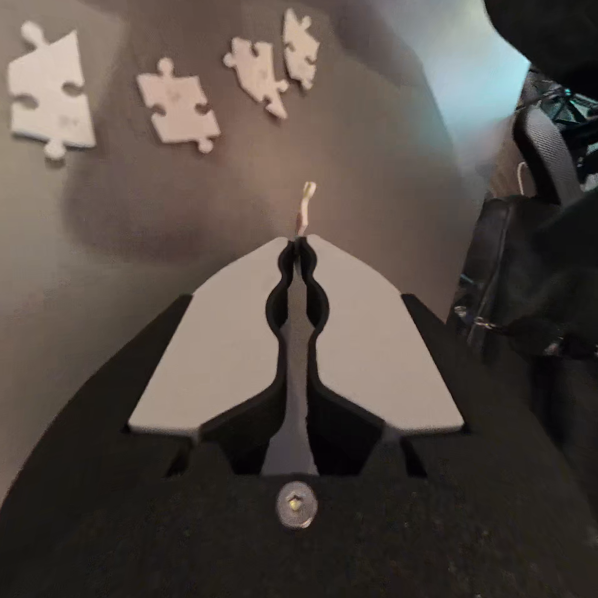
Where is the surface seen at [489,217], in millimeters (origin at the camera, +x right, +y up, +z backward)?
(184, 81, -325)

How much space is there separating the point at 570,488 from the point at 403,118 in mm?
256

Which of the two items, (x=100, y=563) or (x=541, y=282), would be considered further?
(x=541, y=282)

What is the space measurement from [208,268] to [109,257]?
0.038 metres

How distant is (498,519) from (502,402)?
2.4cm

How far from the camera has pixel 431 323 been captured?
87 mm

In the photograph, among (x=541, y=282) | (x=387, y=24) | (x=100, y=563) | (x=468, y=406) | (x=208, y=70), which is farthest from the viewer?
(x=541, y=282)

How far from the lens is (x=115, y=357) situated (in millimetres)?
78

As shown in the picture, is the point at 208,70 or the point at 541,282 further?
the point at 541,282

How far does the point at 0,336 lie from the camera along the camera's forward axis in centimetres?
10.6

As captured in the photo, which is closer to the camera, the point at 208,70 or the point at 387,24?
the point at 208,70

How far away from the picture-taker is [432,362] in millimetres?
77

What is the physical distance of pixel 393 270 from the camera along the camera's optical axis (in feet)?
0.742

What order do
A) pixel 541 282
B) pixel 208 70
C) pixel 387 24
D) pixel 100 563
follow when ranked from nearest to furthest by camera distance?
pixel 100 563
pixel 208 70
pixel 387 24
pixel 541 282

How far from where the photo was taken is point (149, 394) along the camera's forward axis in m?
0.071

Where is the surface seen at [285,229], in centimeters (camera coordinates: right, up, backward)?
(-0.7, 3.7, -17.4)

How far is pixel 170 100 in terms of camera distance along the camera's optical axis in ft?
0.450

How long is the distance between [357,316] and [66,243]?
0.101 meters

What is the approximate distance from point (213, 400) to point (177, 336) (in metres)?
0.021

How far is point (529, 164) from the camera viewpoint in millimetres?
395

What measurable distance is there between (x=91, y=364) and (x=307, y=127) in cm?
15.7

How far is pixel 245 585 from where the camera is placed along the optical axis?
4.6 centimetres

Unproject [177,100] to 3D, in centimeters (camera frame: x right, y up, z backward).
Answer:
(-5.2, 8.6, -13.9)
